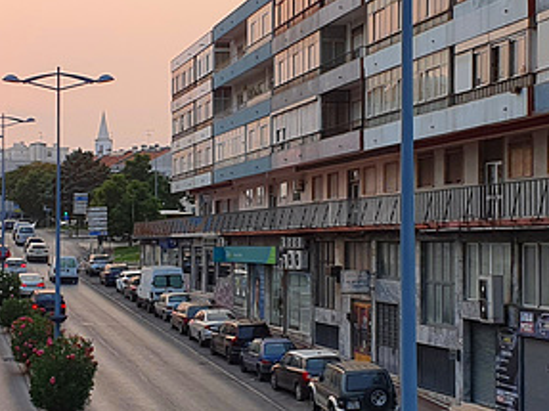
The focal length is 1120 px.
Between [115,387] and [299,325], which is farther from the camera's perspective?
[299,325]

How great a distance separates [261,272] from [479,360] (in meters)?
23.4

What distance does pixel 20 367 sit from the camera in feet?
132

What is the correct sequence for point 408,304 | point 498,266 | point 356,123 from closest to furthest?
point 408,304, point 498,266, point 356,123

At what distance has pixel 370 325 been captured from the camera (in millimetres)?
42023

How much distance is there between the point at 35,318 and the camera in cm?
3884

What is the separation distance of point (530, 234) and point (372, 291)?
11.9 m

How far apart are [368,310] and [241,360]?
202 inches

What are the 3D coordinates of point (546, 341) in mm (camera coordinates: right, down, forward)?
(7009, 3501, 29290)

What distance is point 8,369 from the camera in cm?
3986

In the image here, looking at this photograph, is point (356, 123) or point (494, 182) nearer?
point (494, 182)

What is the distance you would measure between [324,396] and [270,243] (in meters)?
22.6

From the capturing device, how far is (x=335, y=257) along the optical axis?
45.6 metres

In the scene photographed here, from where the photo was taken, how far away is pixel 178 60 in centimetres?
7714

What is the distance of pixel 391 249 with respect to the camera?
4033cm

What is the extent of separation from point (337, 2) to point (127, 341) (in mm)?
16831

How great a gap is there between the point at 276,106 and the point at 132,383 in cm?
2009

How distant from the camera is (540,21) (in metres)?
30.5

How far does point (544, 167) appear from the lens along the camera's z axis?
3248cm

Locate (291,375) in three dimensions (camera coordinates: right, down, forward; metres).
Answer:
(0.54, 5.40, 35.80)

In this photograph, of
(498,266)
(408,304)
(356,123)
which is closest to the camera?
(408,304)

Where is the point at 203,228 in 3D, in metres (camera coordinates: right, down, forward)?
(-4.10, 1.32, 64.85)
